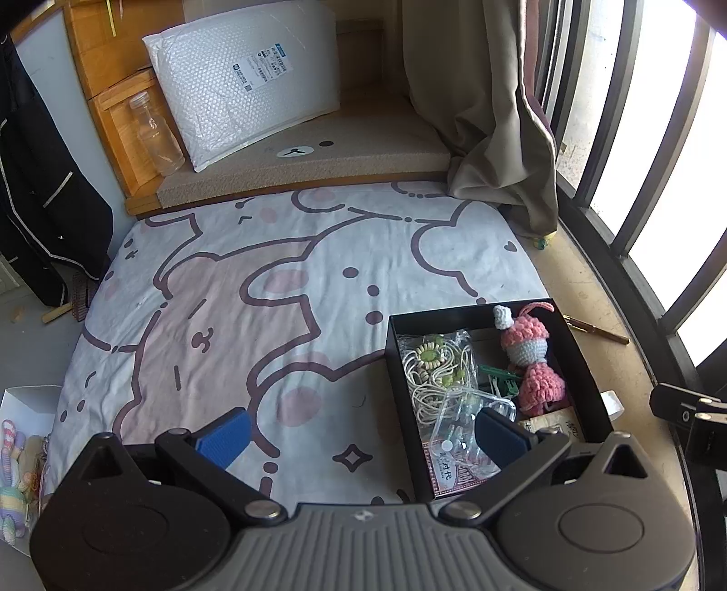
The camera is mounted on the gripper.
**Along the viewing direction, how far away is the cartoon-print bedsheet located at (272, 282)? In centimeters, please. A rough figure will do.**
The camera is 45 centimeters from the cartoon-print bedsheet located at (272, 282).

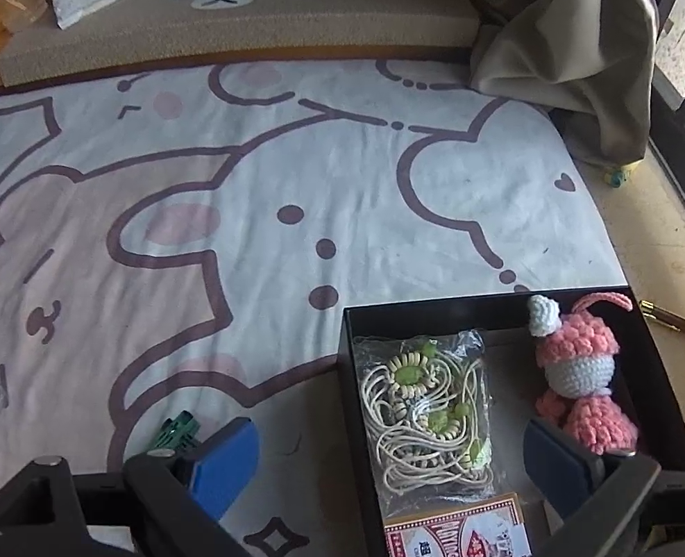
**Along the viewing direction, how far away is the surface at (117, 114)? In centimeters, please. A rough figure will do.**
The camera is 48 centimeters from the surface at (117, 114).

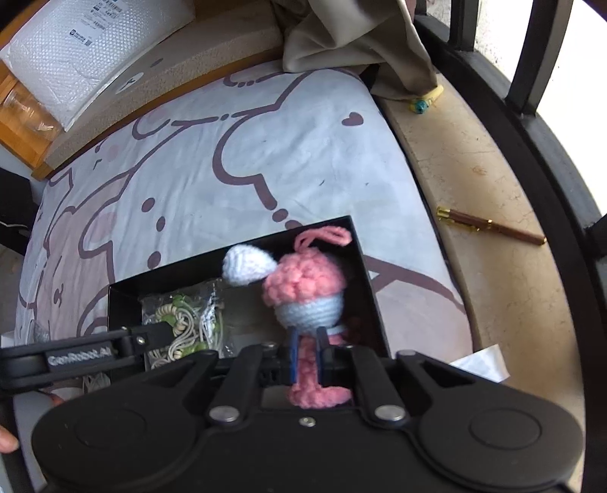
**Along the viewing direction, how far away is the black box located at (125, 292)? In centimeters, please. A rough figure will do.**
The camera is 19 centimeters from the black box located at (125, 292).

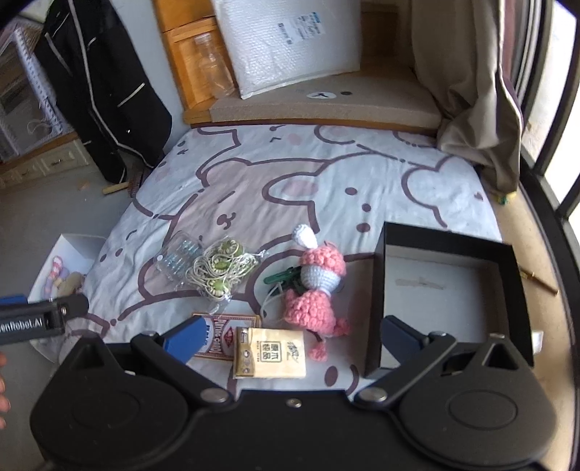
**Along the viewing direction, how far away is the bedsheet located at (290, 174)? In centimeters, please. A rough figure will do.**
The camera is 44 centimeters from the bedsheet located at (290, 174).

